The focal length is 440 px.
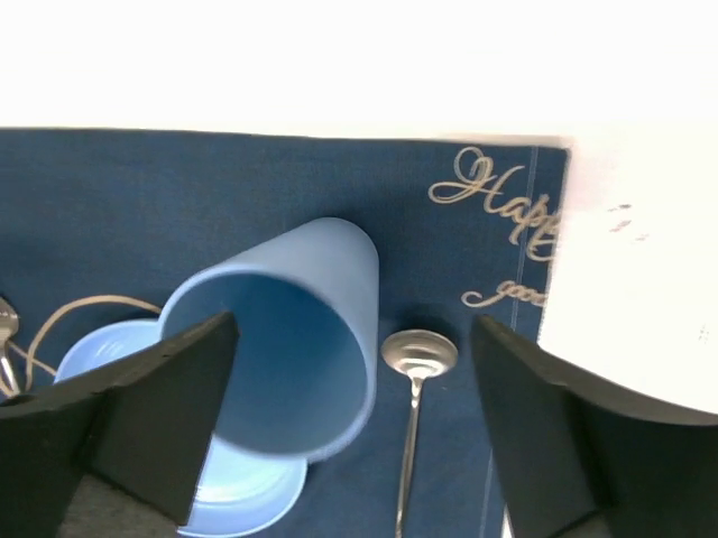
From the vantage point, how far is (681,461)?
1.90 inches

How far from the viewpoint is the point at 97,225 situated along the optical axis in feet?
0.97

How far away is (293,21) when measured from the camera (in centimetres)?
23.7

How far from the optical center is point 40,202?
296 mm

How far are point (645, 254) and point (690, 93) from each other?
0.290ft

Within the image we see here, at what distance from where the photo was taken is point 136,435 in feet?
0.28

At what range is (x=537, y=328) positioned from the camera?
0.916 ft

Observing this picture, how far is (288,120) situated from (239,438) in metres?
0.17

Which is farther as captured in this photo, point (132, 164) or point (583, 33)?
point (132, 164)

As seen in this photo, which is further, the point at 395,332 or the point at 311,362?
the point at 395,332

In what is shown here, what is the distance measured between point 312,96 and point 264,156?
0.04 meters

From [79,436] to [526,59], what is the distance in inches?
9.66

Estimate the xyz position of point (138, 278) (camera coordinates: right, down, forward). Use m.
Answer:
(-0.162, 0.009, 0.307)

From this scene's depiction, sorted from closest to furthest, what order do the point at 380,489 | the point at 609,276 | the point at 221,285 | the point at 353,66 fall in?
1. the point at 221,285
2. the point at 353,66
3. the point at 609,276
4. the point at 380,489

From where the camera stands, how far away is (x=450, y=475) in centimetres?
33.4

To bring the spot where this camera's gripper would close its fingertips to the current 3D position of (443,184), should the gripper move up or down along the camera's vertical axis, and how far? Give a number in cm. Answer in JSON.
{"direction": "up", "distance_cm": 6.6}

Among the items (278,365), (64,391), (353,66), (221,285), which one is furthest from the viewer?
(353,66)

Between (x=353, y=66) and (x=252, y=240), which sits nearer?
(x=353, y=66)

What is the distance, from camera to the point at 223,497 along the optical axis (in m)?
0.37

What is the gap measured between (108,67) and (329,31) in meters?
0.14

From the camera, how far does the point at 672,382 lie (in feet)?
0.93

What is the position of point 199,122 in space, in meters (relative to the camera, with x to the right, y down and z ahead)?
(-0.102, -0.086, 0.264)

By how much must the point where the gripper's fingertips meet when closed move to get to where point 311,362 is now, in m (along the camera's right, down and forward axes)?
(-0.024, 0.031, 0.078)

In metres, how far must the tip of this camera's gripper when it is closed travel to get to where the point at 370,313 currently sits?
0.04

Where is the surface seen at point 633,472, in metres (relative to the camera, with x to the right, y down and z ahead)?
(0.034, 0.027, 0.056)

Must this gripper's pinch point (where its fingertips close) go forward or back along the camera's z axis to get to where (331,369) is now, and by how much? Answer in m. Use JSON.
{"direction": "forward", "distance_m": 0.068}

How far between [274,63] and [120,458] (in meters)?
0.22
